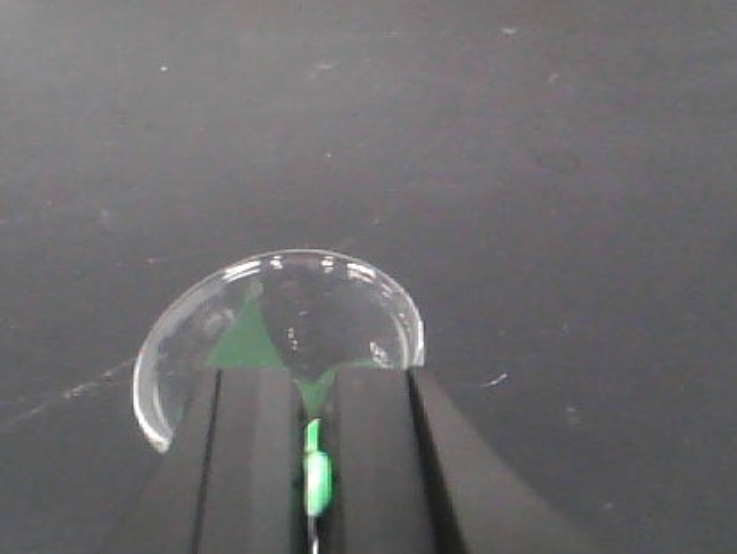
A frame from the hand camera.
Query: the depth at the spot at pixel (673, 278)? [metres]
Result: 0.235 m.
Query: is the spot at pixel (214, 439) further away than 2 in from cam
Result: Yes.
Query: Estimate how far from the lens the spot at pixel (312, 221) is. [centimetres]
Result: 26.9 cm.
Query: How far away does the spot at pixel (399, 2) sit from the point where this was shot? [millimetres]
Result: 359 mm.
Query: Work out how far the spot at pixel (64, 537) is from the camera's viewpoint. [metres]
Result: 0.202 m.
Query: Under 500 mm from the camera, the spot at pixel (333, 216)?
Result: Yes.
